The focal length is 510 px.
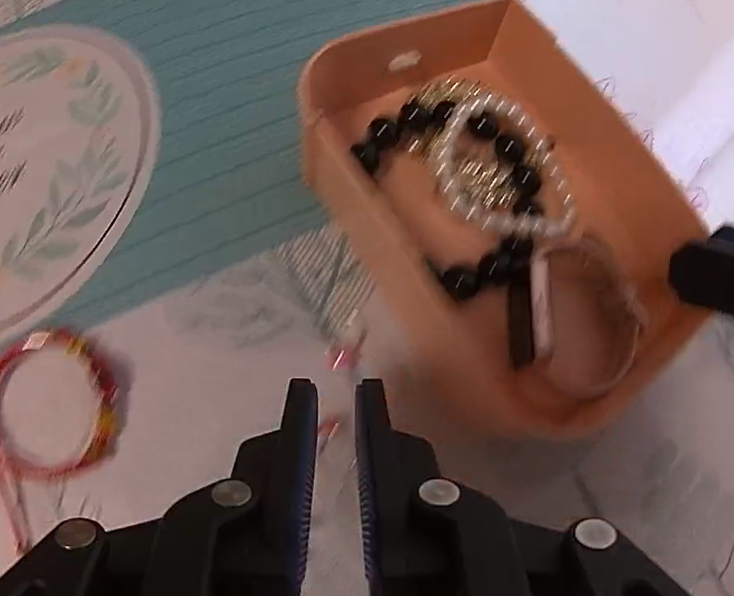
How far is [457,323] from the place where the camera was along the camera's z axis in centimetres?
17.0

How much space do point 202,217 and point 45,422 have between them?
0.396ft

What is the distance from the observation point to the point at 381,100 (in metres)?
0.257

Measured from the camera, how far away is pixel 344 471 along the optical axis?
7.85 inches

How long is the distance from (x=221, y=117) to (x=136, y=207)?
0.068 meters

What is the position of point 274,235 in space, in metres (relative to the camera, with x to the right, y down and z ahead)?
(-0.043, -0.029, 0.232)

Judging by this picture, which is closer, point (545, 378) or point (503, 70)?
point (545, 378)

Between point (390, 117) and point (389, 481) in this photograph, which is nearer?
point (389, 481)

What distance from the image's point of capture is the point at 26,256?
210 millimetres

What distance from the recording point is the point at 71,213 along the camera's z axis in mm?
221

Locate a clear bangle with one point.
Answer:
(601, 364)

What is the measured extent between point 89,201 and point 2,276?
60mm

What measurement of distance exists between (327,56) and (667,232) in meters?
0.181

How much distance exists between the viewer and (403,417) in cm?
21.0

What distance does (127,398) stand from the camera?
196 millimetres

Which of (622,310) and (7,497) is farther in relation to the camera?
(622,310)

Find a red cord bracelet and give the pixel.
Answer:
(53, 406)

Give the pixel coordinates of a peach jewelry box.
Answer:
[587, 126]

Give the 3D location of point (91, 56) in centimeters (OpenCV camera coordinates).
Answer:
(-17.0, -14.8, 25.7)

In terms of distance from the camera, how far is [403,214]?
23.8 cm
